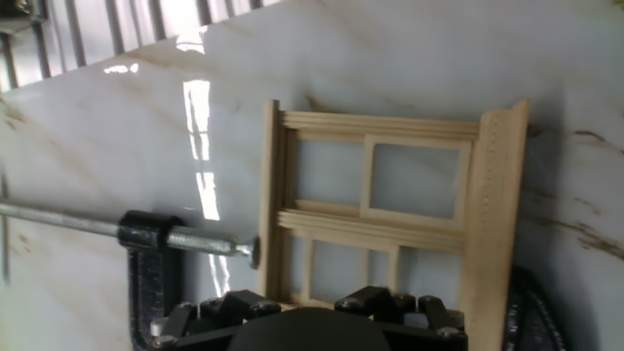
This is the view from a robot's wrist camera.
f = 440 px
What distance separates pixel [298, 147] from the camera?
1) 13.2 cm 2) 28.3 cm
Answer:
2) 28.3 cm
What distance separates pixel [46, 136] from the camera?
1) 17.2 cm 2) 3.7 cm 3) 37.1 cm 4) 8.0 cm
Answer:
3) 37.1 cm
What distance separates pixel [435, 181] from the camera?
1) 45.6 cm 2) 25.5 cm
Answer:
2) 25.5 cm
